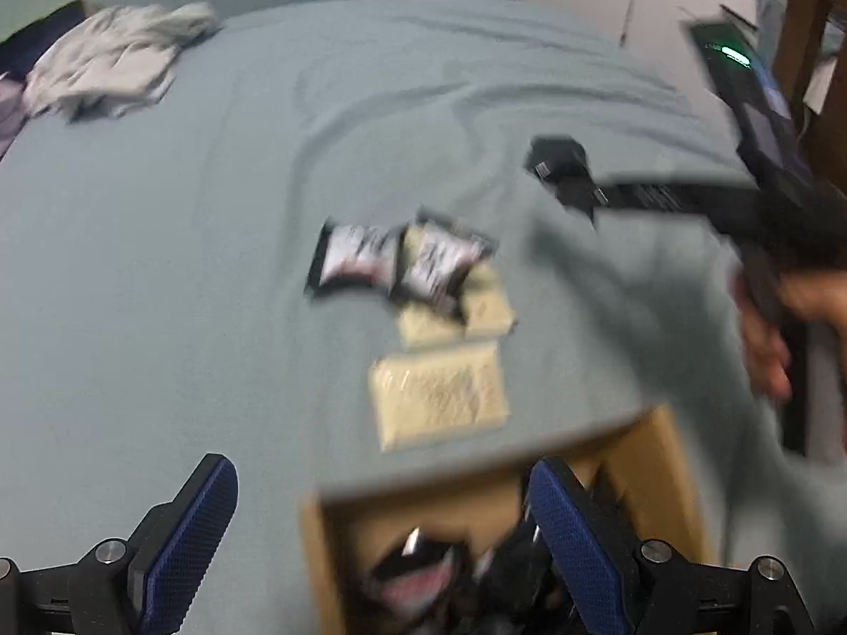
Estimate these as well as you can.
What gripper opening do I need for the black snack packet at pixel column 351, row 257? -> About 5.8 centimetres.
Which has more distance from the camera: the cardboard box at pixel column 347, row 529 or the black snack packet at pixel column 351, row 257? -> The black snack packet.
